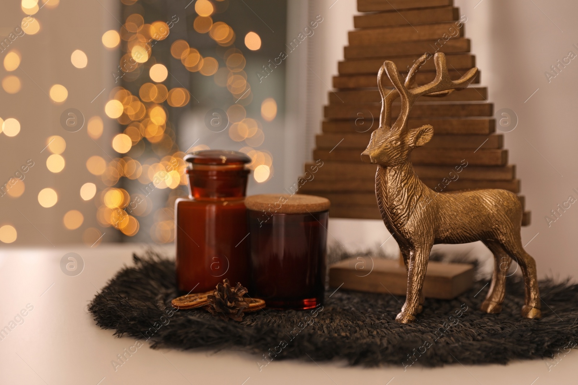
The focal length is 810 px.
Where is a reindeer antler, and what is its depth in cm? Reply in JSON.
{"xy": [414, 89], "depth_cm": 78.0}
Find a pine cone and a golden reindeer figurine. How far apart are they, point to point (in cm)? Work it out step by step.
Pine cone: pixel (228, 301), depth ≈ 77.8 cm
Golden reindeer figurine: pixel (440, 209), depth ≈ 77.7 cm
Offset in the image plane ≈ 22.1 cm
Depth offset = 77.8 − 77.7 = 0.1 cm
Distance = √(offset in the image plane² + depth offset²) = √(22.1² + 0.1²) = 22.1 cm
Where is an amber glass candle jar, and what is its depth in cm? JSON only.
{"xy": [212, 223], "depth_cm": 85.2}
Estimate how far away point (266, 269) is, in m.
0.827
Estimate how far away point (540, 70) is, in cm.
100.2
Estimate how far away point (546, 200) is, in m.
1.020
